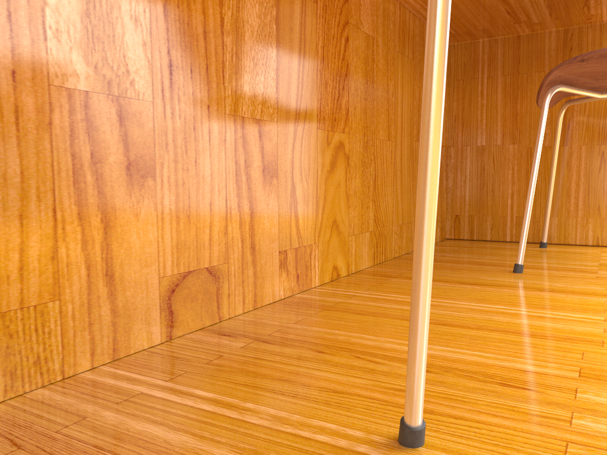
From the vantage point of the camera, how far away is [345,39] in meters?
0.92

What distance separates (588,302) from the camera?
2.43 feet

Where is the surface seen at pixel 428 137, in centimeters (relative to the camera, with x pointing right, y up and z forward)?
(7, 5, 29)

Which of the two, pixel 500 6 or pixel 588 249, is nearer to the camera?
pixel 500 6

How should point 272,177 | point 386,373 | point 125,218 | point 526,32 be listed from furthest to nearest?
point 526,32, point 272,177, point 125,218, point 386,373

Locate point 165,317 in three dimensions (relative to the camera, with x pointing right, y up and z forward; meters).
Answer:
(-0.15, -0.10, 0.57)

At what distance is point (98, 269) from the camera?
495 millimetres

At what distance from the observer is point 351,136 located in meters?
0.96

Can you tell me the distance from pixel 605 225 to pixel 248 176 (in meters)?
1.05

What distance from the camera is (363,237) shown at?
1020 millimetres

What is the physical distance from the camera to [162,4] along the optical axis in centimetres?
55

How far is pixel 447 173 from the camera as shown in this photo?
1.52 metres

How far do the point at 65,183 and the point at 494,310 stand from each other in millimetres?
543

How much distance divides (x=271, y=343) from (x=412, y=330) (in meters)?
0.27

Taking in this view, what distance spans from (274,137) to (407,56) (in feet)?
1.94

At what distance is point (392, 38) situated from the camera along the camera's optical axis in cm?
111

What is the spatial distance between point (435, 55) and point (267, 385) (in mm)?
302

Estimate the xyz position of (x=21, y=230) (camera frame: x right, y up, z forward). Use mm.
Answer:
(-231, -2, 429)

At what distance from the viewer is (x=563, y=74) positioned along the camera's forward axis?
973 mm

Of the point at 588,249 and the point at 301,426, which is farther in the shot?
the point at 588,249

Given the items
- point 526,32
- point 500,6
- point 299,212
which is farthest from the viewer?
point 526,32

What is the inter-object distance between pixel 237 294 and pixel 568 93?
0.85 meters
